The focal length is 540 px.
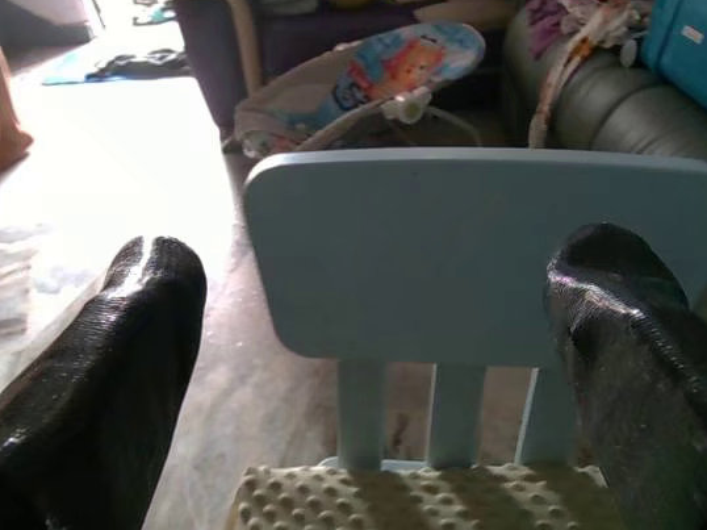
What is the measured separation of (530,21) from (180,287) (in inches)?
54.29

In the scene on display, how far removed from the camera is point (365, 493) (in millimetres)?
518

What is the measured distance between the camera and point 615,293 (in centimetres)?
8.3

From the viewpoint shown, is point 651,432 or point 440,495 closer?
point 651,432

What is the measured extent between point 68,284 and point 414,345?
1025mm

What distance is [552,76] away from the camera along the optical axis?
1.137m

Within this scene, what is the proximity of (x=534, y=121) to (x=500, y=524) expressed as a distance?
3.020 feet

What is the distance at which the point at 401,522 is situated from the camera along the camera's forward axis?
0.497 m

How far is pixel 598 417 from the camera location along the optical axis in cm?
8.4

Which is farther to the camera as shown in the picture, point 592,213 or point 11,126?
point 11,126

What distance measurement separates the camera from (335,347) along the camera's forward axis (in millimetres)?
484

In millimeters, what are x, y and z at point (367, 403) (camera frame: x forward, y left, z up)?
(520, -14, -133)

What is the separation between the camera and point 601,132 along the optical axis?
0.987m

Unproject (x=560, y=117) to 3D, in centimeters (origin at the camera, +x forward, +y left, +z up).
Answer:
(111.8, -43.3, 30.7)

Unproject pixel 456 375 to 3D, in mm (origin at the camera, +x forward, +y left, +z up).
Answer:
(500, -96, -102)

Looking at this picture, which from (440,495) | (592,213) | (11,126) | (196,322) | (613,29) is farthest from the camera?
(11,126)

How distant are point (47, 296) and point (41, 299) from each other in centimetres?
1.4

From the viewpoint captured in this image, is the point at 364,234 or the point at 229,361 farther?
the point at 229,361

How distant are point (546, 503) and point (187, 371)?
19.81 inches

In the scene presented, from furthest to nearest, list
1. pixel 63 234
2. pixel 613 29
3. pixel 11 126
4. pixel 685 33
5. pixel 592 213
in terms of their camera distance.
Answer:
pixel 11 126
pixel 63 234
pixel 613 29
pixel 685 33
pixel 592 213

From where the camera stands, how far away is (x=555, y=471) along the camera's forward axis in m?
0.531

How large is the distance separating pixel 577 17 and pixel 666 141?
431 mm

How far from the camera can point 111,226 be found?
1.370 metres
